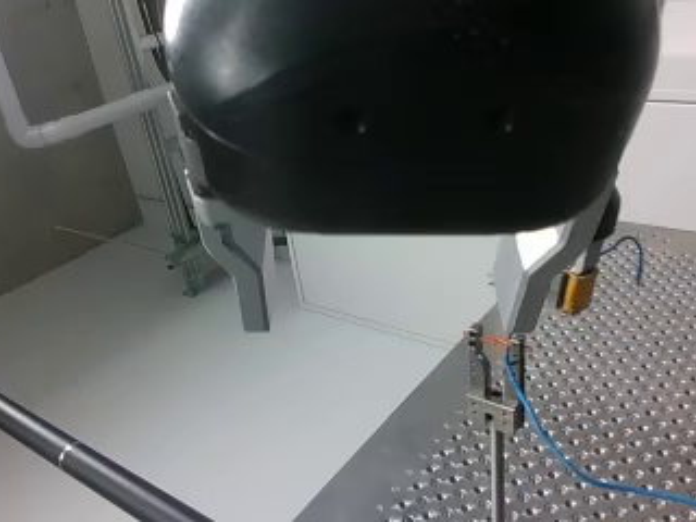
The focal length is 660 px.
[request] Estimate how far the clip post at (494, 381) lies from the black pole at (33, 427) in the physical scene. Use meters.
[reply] The straight-line distance between the black pole at (33, 427) and the clip post at (494, 381) is 0.48 metres.
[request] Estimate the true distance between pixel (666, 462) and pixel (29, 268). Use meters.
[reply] The direct distance between pixel (666, 462) and pixel (29, 268) works out to 2.43 metres.
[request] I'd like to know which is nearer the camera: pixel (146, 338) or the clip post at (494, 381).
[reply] Depth-wise, of pixel (146, 338) and the clip post at (494, 381), the nearer is the clip post at (494, 381).
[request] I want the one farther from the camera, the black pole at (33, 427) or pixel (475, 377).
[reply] Depth comparison of the black pole at (33, 427) and pixel (475, 377): the farther is the black pole at (33, 427).
